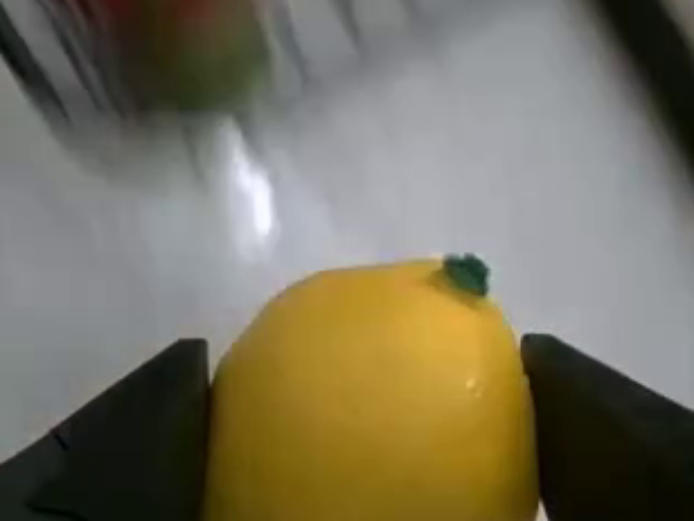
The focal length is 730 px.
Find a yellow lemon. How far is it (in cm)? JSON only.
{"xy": [368, 513], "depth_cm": 8.3}
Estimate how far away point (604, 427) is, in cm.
7.9
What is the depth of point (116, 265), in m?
0.252
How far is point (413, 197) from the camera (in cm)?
26.5
